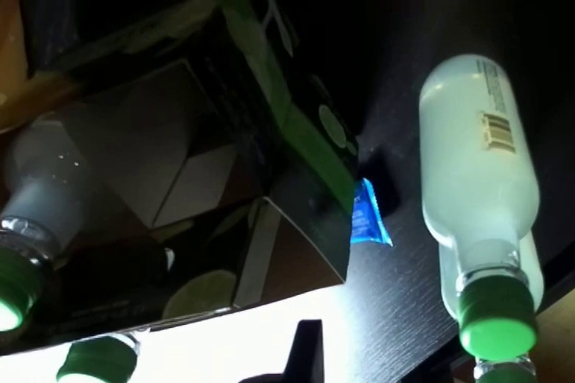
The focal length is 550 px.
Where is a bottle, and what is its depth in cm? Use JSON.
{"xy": [477, 176], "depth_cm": 22.0}
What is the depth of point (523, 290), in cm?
20.3
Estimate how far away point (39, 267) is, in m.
0.184
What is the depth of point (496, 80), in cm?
25.8
